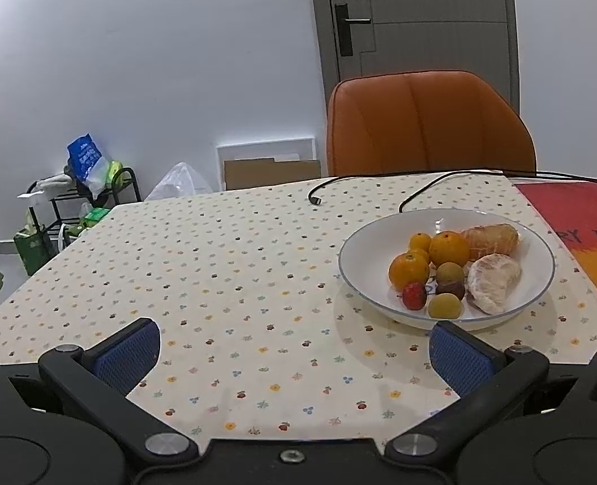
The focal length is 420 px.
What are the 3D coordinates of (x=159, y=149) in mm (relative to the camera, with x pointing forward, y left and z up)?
(1984, 687, 459)

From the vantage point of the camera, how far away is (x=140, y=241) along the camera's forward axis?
59.3cm

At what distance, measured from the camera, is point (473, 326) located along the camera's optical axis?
30.5 cm

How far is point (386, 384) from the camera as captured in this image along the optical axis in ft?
0.983

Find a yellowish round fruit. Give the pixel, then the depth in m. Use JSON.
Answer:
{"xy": [445, 307], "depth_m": 0.334}

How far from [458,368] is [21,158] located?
2.676 metres

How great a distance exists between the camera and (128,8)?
1683 mm

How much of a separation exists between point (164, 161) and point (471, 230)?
1.847 meters

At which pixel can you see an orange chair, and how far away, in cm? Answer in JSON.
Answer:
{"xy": [430, 128], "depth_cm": 84.4}

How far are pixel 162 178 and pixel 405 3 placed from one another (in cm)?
143.5

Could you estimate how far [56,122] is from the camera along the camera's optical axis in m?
1.979

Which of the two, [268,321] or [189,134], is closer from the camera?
[268,321]

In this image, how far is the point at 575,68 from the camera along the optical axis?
1.112m

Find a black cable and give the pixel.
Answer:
(416,193)

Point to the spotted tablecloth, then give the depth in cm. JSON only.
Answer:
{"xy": [224, 278], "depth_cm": 47.0}

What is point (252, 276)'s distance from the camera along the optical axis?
0.470 meters

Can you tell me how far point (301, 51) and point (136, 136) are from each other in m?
0.921

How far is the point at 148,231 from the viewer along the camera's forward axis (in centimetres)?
62.4

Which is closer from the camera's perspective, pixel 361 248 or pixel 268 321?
pixel 268 321

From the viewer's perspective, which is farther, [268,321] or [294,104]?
[294,104]

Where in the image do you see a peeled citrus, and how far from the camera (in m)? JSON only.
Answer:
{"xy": [495, 282], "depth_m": 0.357}

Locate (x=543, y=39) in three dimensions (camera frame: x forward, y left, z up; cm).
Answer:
(129.5, -95.4, 77.0)

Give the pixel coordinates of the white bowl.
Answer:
(360, 270)
